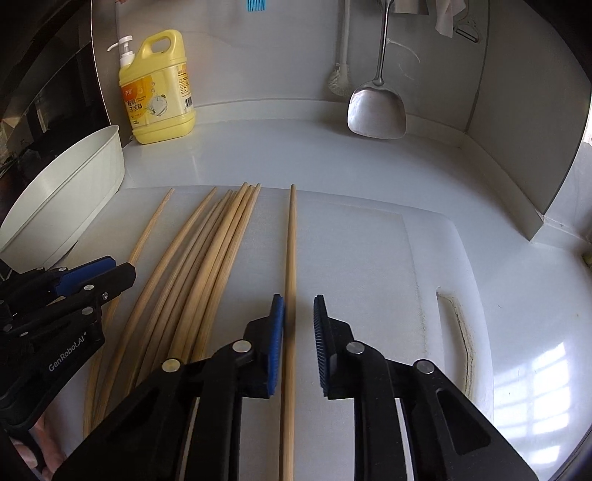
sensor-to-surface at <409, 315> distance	13 cm
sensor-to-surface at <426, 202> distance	22 cm
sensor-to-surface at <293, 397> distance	10 cm
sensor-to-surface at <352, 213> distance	19 cm
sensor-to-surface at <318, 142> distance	30 cm
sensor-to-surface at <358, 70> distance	29 cm
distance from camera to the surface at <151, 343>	11 cm
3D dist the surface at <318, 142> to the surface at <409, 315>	26 cm
